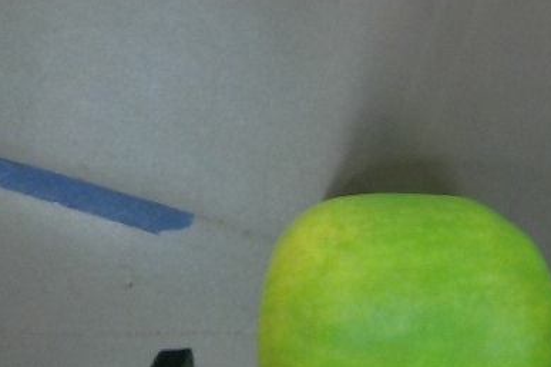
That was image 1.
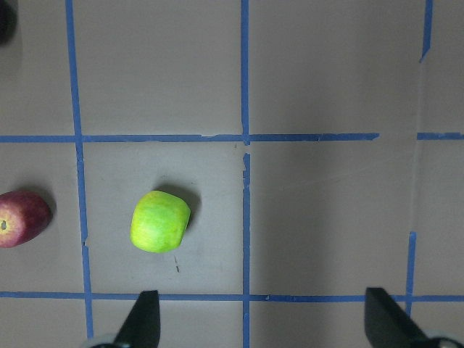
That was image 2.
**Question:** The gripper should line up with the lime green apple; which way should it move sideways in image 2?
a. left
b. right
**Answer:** a.

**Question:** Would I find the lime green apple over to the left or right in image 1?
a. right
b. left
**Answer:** a.

